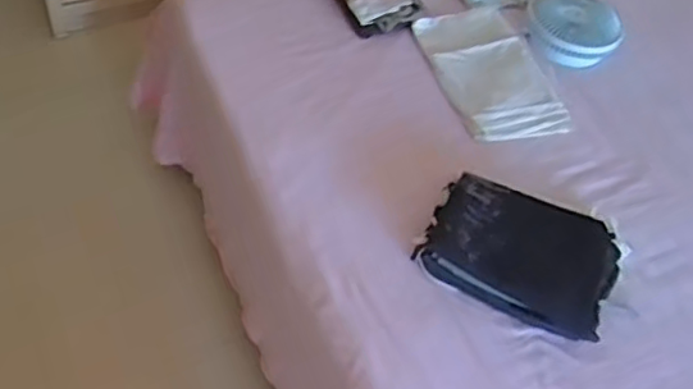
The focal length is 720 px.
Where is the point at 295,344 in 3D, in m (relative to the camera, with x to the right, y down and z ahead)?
(-0.085, 0.242, 1.184)

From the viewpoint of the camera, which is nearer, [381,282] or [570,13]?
[381,282]

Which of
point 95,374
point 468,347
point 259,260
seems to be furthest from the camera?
point 95,374

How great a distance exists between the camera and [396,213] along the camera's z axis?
1168 millimetres

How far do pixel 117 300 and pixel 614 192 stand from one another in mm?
1217

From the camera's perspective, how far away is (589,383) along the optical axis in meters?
1.075

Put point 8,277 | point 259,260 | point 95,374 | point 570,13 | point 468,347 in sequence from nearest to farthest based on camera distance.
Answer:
point 468,347 < point 259,260 < point 570,13 < point 95,374 < point 8,277

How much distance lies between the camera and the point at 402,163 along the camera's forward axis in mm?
1233

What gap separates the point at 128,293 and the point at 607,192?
1.196 m

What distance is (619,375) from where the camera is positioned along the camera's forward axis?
108.8 cm

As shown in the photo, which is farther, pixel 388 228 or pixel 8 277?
pixel 8 277

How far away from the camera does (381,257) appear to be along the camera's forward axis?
1.117 meters

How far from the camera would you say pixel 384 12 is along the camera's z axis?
1.364 m

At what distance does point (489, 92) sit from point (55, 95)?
1.237m

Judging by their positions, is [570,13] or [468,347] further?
[570,13]

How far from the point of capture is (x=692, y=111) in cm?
136.1

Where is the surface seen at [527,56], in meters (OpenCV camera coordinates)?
(0.337, -0.262, 1.397)

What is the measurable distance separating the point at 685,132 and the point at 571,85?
207mm

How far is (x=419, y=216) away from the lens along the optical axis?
45.80 inches

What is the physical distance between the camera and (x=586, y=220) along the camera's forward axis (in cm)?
114.7

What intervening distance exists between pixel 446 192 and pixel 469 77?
0.921ft

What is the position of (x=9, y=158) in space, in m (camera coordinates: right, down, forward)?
(-0.931, -0.099, 1.902)

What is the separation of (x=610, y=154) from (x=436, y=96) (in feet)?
1.013
